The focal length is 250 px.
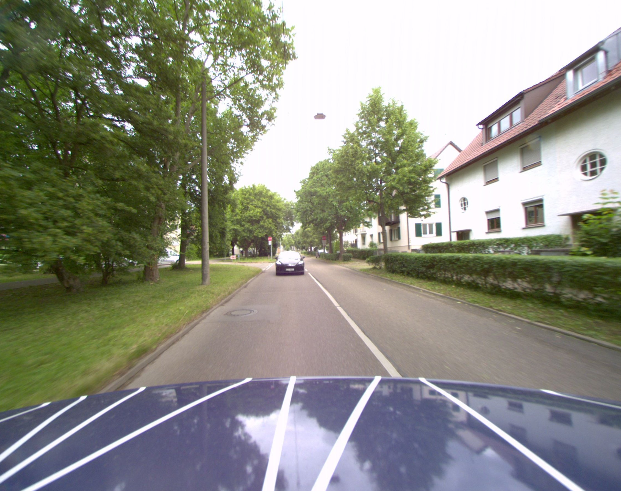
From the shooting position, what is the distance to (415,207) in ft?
43.7

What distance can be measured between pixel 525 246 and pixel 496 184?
18.1 ft

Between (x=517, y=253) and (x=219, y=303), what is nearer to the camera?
(x=219, y=303)

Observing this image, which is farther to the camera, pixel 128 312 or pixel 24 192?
pixel 128 312

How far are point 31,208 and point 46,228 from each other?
1.51 ft

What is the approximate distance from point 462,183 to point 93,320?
68.0 ft

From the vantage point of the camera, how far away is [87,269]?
11.7 m

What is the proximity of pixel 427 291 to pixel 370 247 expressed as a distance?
25.3m

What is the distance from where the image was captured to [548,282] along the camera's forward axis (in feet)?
18.3

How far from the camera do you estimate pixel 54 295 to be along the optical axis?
380 inches

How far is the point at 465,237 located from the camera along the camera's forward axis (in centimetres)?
1818

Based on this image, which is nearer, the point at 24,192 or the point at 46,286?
the point at 24,192

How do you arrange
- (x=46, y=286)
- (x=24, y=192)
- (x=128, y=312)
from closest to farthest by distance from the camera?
(x=24, y=192)
(x=128, y=312)
(x=46, y=286)

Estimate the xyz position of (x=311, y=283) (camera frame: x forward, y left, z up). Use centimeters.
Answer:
(1264, 1, -193)

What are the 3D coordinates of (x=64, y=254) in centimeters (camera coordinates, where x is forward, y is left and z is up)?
(447, 471, -17)

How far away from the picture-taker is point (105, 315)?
6239 mm

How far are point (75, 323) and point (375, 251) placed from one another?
2622 cm

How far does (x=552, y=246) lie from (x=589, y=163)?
3414 millimetres

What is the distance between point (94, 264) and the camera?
37.2 feet

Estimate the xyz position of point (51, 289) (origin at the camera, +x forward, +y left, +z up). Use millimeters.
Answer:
(10757, 12025, -2040)

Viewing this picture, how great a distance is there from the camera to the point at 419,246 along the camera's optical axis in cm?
2557

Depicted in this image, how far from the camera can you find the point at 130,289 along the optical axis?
1046cm

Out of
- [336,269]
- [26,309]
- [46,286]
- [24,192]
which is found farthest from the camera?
[336,269]
